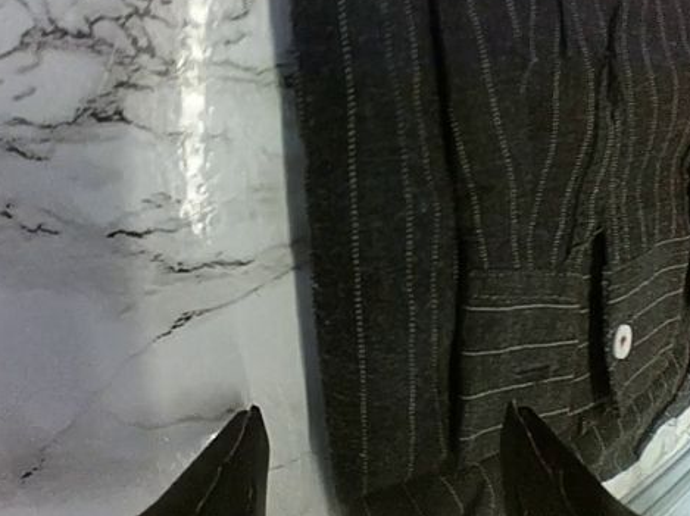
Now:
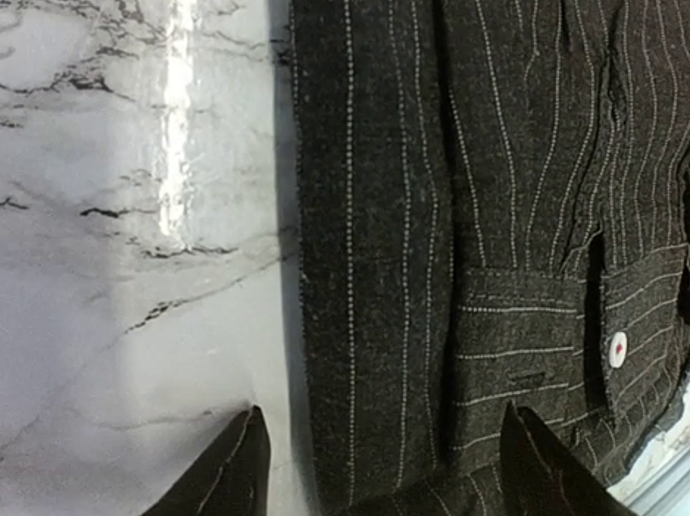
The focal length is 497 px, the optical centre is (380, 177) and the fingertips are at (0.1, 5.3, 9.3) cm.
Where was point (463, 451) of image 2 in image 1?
[470, 441]
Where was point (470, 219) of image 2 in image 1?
[471, 225]
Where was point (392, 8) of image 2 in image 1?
[389, 31]
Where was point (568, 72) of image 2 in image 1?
[567, 77]
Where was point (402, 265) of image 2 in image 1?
[406, 272]
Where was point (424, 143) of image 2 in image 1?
[425, 155]
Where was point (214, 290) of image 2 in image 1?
[234, 299]
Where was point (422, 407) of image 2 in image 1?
[430, 402]
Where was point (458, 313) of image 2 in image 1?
[463, 313]
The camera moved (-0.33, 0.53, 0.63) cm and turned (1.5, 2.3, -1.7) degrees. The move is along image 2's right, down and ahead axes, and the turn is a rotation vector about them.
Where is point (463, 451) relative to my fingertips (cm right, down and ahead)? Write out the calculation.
In image 1: (470, 441)
Lens distortion: noticeable, but triangulation still works here
Corrected for the turn = (470, 441) rotated by (-1.5, -2.3, 1.7) degrees = (443, 459)
Disparity in x = 443 - 463 = -20 px
Pixels from centre = 443 - 380 = 63 px
Depth = (focal length × move right - pixels from centre × move ahead) / disparity = (497 × (-0.33) - 63 × 0.63) / (-20) = (-164.01 - 39.69) / (-20) = -203.7 / (-20) = 10.2 cm
Right of the camera ≈ 1.9 cm
Down from the camera ≈ 6.3 cm
From the fingertips = (right, down, depth) - fingertips = (1.9, 6.3, 10.2) - (0.1, 5.3, 9.3) = (1.8, 1.0, 0.9) cm
Would closing now pinch that exact spot? maybe
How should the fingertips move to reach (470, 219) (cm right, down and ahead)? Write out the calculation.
In image 1: (471, 225)
Lens distortion: small
Corrected for the turn = (471, 225) rotated by (-1.5, -2.3, 1.7) degrees = (449, 240)
Disparity in x = 449 - 470 = -21 px
Pixels from centre = 449 - 380 = 69 px
Depth = (focal length × move right - pixels from centre × move ahead) / disparity = (497 × (-0.33) - 69 × 0.63) / (-21) = (-164.01 - 43.47) / (-21) = -207.48 / (-21) = 9.9 cm
Right of the camera = (x - centre x) × depth / focal length = (470 - 380) × 9.9 / 497 = 1.8 cm
Down from the camera = (y - centre y) × depth / focal length = (219 - 177) × 9.9 / 497 = 0.8 cm
From the fingertips = (right, down, depth) - fingertips = (1.8, 0.8, 9.9) - (0.1, 5.3, 9.3) = (1.7, -4.5, 0.6) cm
Would closing now pinch that exact spot? no
